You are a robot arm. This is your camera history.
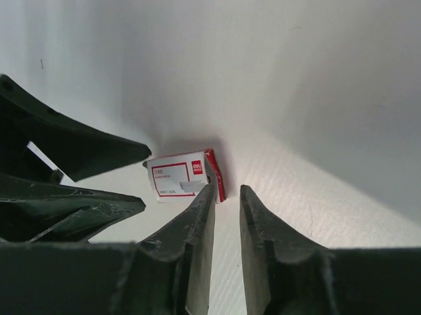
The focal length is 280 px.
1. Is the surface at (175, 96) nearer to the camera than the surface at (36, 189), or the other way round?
The surface at (36, 189).
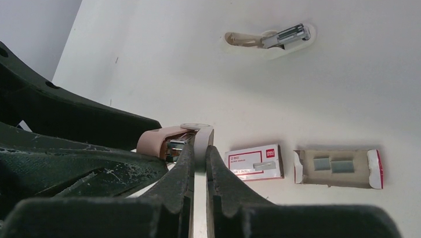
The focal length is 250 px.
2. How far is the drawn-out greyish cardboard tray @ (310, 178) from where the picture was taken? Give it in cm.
About 26.9 cm.
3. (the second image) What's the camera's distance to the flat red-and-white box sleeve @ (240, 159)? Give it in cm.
About 30.0 cm.
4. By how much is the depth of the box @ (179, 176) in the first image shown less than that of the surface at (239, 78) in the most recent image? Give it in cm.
12.7 cm.
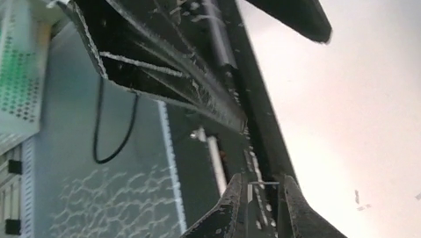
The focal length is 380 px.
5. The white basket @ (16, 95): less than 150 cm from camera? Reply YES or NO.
YES.
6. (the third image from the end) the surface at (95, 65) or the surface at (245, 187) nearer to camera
The surface at (245, 187).
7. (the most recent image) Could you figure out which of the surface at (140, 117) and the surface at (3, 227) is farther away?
The surface at (3, 227).
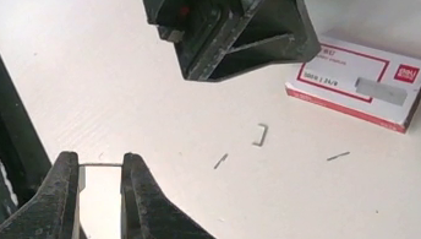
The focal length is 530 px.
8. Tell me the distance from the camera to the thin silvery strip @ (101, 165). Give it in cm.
About 37.7 cm.
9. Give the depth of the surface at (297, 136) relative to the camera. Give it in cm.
About 33.0 cm.
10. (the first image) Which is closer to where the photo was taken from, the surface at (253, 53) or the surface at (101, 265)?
The surface at (101, 265).
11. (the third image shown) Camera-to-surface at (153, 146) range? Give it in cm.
About 55.7 cm.
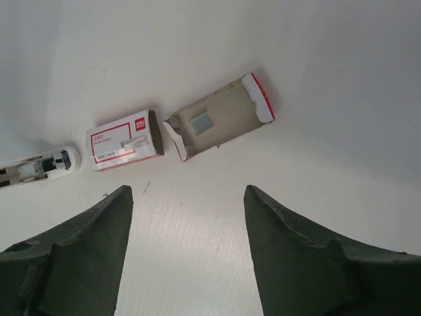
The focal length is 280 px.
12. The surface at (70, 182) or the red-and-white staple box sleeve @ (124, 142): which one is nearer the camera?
The red-and-white staple box sleeve @ (124, 142).
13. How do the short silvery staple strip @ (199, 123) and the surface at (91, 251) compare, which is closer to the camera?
The surface at (91, 251).
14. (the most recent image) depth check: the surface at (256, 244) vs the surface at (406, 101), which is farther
The surface at (406, 101).
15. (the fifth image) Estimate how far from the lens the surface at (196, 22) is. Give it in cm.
About 21.7 cm.
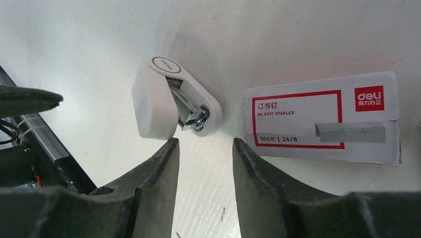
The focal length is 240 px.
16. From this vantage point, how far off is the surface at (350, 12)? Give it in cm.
About 10.8 cm.
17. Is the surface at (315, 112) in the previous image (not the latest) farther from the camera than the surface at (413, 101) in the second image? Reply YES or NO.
NO.
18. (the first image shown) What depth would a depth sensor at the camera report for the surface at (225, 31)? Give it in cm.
About 18.1 cm.
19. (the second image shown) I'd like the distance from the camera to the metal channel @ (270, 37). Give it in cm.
About 30.8 cm.
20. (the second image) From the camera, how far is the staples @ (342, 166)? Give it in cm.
About 25.6 cm.
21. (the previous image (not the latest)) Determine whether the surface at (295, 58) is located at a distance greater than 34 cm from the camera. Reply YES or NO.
NO.
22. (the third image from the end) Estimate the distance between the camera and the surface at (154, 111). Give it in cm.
About 37.2 cm.
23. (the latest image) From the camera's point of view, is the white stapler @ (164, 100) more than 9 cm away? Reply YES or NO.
YES.
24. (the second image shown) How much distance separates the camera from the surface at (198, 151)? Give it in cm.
About 13.3 cm.
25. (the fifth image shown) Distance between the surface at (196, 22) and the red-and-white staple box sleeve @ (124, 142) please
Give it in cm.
About 11.1 cm.
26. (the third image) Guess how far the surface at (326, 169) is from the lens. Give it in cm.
About 37.4 cm.
